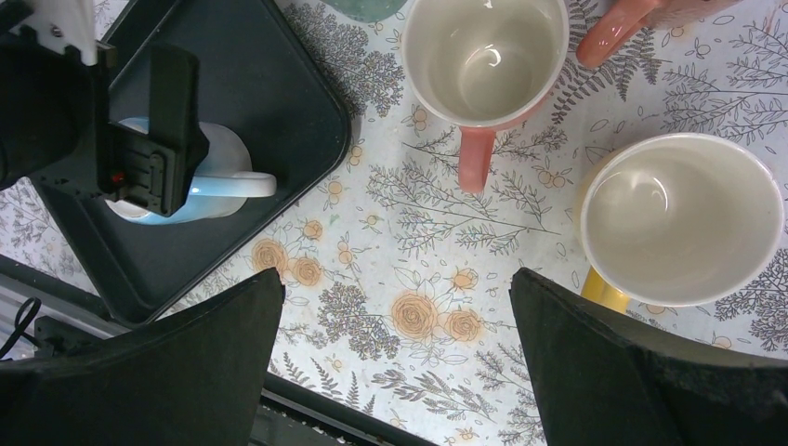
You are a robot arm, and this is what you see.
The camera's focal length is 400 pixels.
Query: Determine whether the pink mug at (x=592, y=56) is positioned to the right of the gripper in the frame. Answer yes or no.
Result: yes
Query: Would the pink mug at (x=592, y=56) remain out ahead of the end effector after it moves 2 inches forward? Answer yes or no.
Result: yes
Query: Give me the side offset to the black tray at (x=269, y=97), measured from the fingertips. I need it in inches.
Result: 4.4 inches to the left
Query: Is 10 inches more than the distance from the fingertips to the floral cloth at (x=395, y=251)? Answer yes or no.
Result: yes
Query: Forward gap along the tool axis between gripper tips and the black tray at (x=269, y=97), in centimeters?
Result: about 23.3 centimeters
